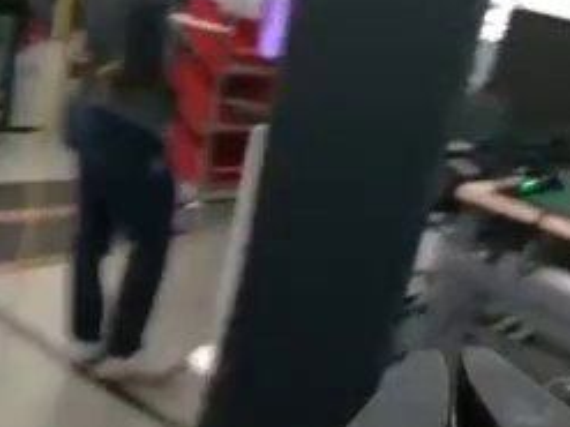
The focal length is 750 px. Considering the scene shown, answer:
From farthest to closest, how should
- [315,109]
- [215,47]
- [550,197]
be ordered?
[215,47]
[550,197]
[315,109]

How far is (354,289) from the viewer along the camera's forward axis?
5.379 ft

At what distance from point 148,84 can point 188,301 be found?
124.8 centimetres

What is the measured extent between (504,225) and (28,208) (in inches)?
95.03

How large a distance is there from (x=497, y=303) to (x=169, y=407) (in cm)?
139.4

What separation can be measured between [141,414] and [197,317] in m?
0.774

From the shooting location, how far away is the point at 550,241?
8.923 feet

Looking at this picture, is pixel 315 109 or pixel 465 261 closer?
pixel 315 109

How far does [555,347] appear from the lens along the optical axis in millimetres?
2943

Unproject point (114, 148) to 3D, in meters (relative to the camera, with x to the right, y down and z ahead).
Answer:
(-0.499, -0.190, 2.318)

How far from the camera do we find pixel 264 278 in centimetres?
148.2

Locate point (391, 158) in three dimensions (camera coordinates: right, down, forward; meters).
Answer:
(0.231, -0.118, 1.596)

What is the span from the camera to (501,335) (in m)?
3.013

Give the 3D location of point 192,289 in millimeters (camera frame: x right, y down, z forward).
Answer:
(-397, 341, 3377)

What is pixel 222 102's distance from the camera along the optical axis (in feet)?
14.181

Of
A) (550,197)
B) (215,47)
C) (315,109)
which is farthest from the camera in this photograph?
(215,47)

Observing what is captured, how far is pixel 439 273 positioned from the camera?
3.041 meters

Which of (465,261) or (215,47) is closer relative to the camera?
(465,261)

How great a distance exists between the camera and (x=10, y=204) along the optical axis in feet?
13.013

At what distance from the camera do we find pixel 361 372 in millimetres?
1727

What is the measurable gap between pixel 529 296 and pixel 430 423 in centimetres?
305.4

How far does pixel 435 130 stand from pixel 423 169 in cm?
9.1
